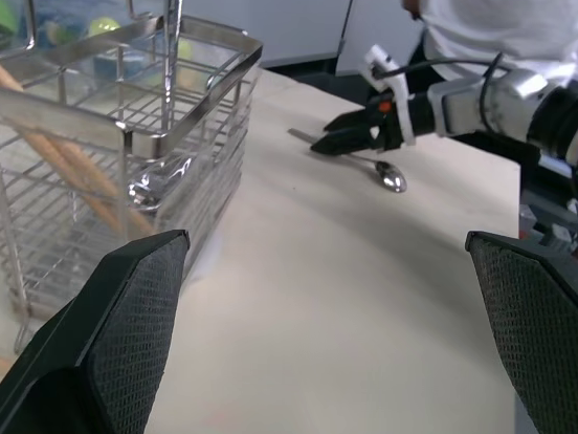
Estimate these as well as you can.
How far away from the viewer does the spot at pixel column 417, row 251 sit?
about 37.6 cm
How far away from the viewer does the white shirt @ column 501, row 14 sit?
about 84.3 cm
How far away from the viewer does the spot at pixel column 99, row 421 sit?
about 6.0 cm
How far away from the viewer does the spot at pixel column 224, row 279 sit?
about 29.8 cm
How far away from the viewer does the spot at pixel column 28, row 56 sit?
about 18.3 cm
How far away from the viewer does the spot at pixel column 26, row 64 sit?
about 18.2 cm
